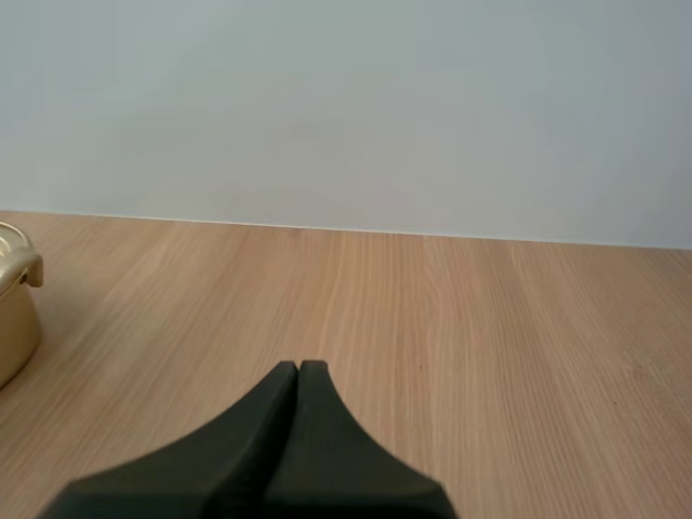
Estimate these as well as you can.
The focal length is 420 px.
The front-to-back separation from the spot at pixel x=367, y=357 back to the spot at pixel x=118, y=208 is 16.6 centimetres.
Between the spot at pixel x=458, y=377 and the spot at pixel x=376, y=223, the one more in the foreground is the spot at pixel x=458, y=377.
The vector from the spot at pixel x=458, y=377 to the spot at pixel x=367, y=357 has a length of 6.4 centimetres.
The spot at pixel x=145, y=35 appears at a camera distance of 35.4 centimetres.
